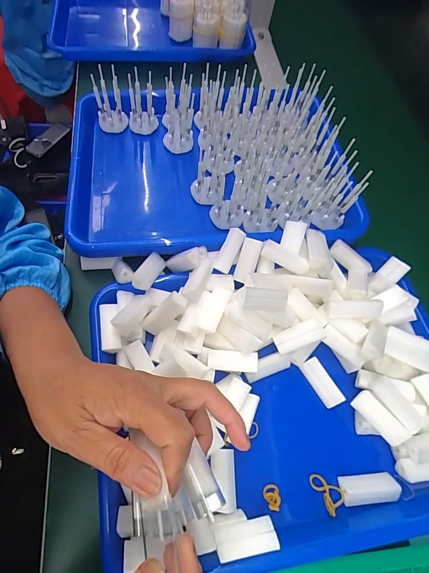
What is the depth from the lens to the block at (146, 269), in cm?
32.7
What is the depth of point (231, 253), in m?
0.322
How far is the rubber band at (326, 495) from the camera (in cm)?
27.2
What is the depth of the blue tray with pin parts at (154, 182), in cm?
38.1
